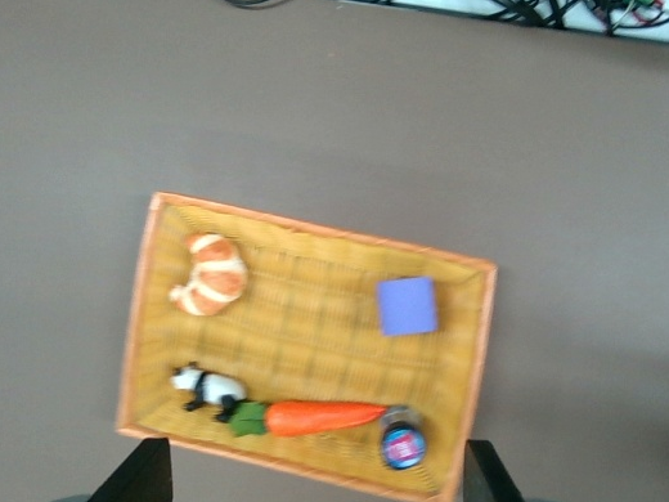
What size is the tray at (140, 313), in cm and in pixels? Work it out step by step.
True size ≈ 40.0 cm
Opposite edges: (132, 315), (479, 388)
Size in the image = √((479 - 132)² + (388 - 315)²) = 355 px
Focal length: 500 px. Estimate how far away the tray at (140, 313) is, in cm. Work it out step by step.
Depth = focal length × true size / size in the image = 500 × 40.0 / 355 = 56.3 cm
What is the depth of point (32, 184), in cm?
63.2
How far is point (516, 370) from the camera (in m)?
0.61
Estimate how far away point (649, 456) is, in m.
0.61
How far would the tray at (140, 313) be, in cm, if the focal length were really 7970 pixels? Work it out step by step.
Depth = focal length × true size / size in the image = 7970 × 40.0 / 355 = 898.0 cm
